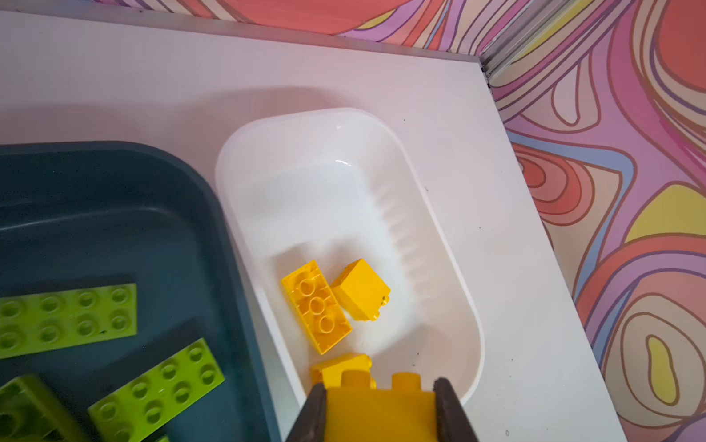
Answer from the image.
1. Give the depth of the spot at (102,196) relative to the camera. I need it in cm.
That's 21.0 centimeters.
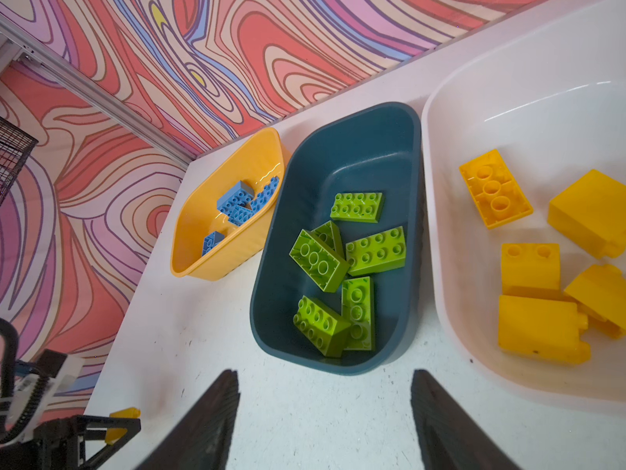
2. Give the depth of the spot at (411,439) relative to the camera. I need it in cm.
That's 20.2 centimeters.
